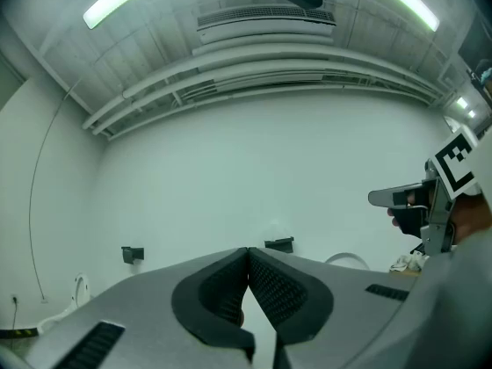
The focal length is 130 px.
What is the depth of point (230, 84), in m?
1.42
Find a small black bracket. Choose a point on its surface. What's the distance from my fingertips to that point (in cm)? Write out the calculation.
Where the fingertips would meet: at (255, 244), depth ≈ 11.0 cm
Small black bracket: at (279, 245), depth ≈ 86.8 cm
Forward = object depth - fingertip depth = 86.8 - 11.0 = 75.8 cm
Right of the fingertips ≈ 22.8 cm
Down from the fingertips ≈ 38.3 cm
Distance = sqrt(forward^2 + right^2 + down^2) = sqrt(75.8^2 + 22.8^2 + 38.3^2) = 87.9 cm
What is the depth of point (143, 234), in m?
1.07
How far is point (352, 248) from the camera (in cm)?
80.8
